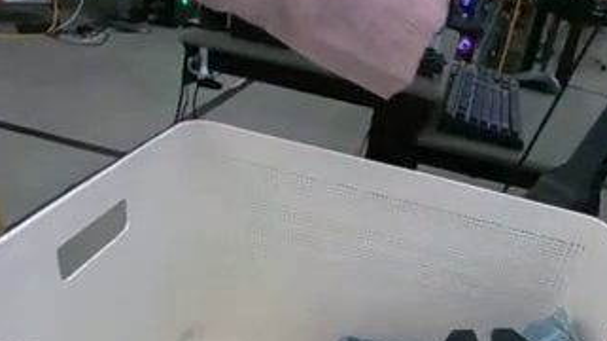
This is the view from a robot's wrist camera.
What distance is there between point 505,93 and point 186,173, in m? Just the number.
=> 0.926
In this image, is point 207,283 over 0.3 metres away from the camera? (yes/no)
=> Yes.
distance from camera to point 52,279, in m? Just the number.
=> 0.393
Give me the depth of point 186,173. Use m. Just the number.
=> 0.546
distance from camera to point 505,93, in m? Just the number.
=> 1.287
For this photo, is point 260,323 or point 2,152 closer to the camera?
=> point 260,323
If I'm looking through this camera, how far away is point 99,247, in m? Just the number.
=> 0.442
